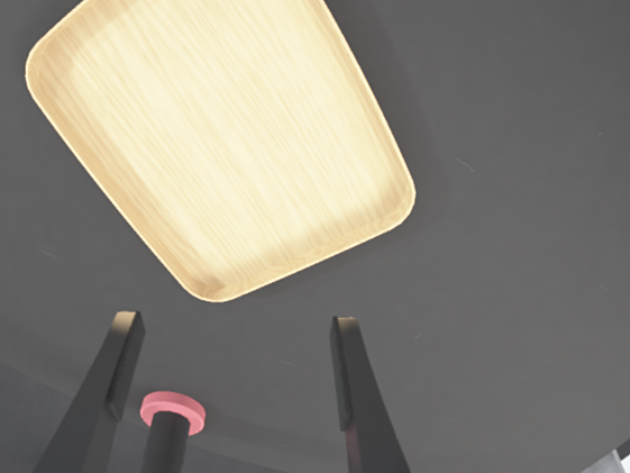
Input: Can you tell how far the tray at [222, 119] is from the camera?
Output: 30.6 centimetres
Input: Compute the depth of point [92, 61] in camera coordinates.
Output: 26.8 centimetres
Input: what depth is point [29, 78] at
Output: 25.2 centimetres
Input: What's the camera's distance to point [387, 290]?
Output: 41.6 centimetres
